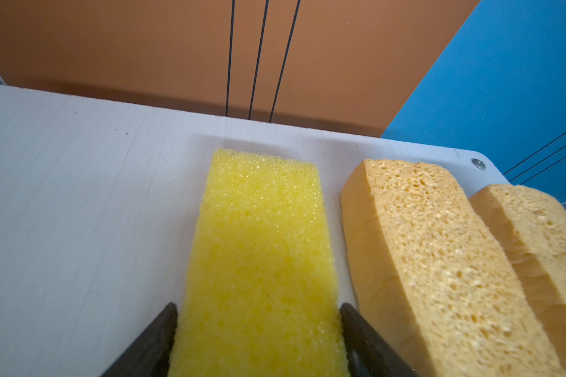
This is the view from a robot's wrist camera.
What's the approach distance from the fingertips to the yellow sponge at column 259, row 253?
0.015 m
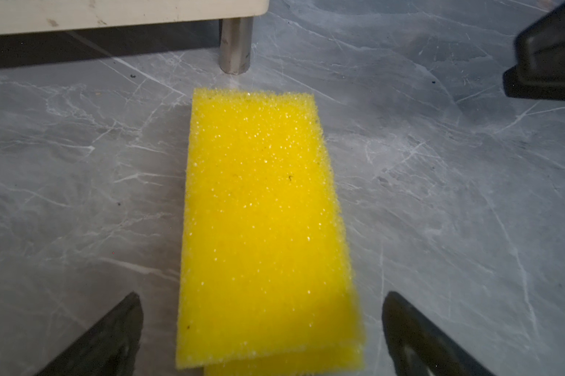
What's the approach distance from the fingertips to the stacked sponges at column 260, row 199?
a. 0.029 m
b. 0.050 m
a
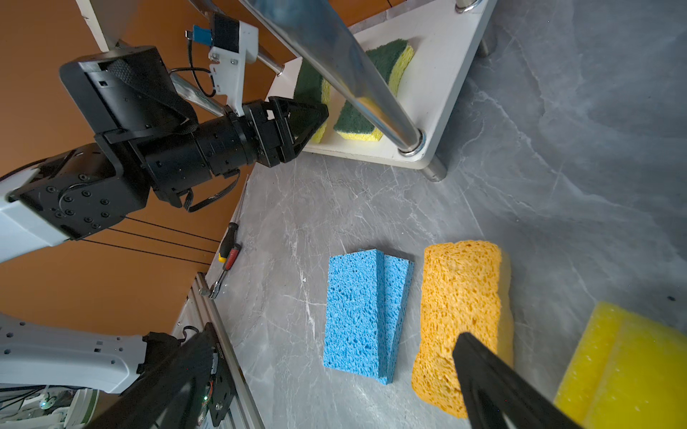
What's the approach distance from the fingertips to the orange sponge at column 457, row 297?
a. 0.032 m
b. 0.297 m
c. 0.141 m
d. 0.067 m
d
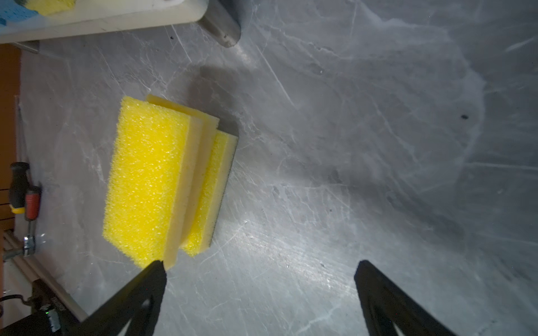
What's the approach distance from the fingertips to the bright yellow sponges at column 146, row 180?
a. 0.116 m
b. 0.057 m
b
